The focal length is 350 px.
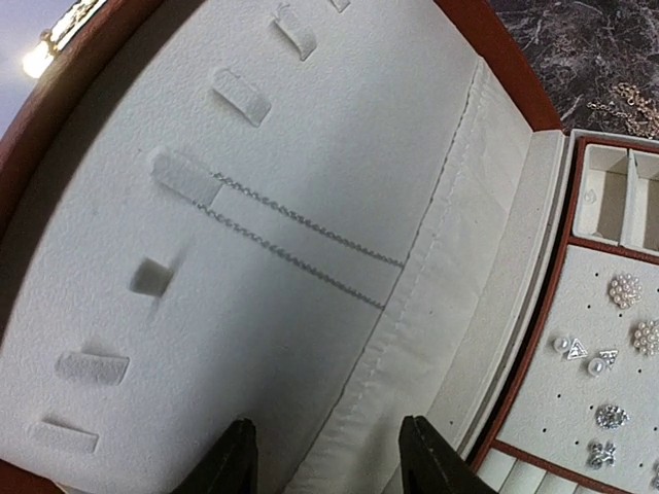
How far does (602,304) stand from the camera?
10.8cm

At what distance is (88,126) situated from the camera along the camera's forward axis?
6.5 cm

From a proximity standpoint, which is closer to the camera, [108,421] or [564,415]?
[108,421]

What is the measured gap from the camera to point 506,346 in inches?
5.02

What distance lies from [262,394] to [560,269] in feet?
0.417

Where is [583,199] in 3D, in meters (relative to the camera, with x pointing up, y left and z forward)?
(0.024, -0.131, 0.141)

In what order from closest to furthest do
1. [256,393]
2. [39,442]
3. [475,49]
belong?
[39,442] → [256,393] → [475,49]

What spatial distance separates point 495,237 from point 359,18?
0.108m

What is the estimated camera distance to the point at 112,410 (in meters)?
0.072

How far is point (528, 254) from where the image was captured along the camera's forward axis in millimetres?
139

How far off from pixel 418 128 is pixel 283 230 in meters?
0.065

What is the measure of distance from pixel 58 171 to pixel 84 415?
0.059 m

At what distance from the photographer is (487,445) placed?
113mm

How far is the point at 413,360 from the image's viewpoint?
125 millimetres

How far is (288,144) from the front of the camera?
3.72 inches

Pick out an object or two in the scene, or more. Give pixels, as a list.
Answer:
- thin chain [311,223]

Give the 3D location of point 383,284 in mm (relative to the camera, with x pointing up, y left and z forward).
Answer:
(-12, -21, 118)

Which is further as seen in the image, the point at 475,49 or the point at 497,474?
the point at 475,49
